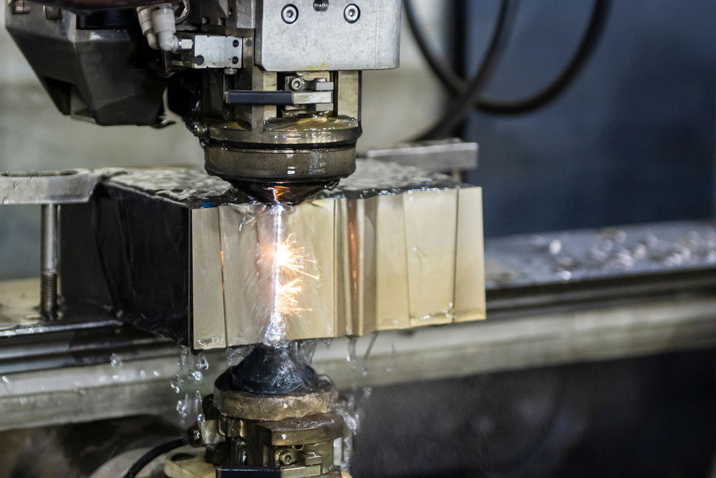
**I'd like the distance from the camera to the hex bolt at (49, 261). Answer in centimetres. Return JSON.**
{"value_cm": 83.4}

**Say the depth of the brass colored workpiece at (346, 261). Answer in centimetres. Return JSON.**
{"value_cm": 74.2}

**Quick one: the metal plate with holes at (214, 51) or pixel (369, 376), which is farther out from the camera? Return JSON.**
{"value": "pixel (369, 376)"}

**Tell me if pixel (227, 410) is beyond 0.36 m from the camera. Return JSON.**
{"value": true}

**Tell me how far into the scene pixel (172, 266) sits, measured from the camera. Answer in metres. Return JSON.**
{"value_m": 0.727}

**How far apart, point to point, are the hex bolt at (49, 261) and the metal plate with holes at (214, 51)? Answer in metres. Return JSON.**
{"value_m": 0.226}

